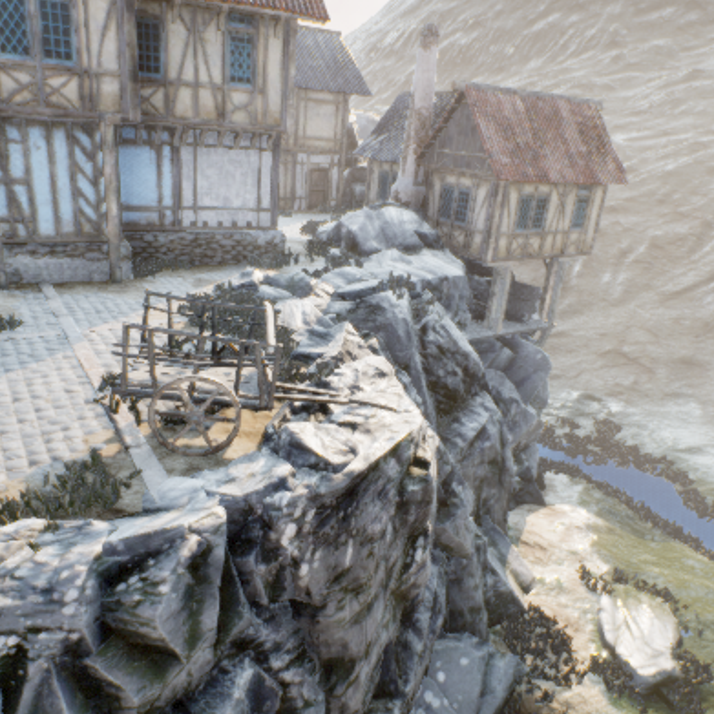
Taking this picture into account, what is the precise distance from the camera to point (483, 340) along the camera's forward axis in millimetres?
24456

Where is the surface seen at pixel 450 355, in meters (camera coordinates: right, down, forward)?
(2.65, -0.05, 16.71)

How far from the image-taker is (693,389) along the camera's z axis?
112 feet

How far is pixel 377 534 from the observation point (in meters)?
7.70

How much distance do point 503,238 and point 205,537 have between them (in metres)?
18.2

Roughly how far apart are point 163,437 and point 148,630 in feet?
8.58

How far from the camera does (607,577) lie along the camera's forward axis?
1823 cm

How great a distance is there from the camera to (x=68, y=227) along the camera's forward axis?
576 inches

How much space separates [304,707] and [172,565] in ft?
9.82

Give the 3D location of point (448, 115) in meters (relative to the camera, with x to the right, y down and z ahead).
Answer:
(3.39, -8.99, 21.85)

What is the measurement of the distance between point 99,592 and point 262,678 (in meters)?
2.37

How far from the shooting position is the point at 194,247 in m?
17.7

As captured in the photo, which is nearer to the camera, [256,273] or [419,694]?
[419,694]

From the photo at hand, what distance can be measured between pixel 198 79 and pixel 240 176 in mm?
2947

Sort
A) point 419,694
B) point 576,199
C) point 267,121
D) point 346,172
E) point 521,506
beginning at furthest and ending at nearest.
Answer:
point 346,172, point 576,199, point 521,506, point 267,121, point 419,694

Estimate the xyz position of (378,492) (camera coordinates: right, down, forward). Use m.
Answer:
(0.29, 1.81, 7.84)

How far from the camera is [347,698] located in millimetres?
8047

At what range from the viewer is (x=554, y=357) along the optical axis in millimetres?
38035

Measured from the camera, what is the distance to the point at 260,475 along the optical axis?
724cm

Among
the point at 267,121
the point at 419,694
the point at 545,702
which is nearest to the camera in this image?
the point at 419,694

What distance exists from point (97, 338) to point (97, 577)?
6.83 metres

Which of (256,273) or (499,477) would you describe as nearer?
(256,273)

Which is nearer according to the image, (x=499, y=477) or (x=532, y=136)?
(x=499, y=477)
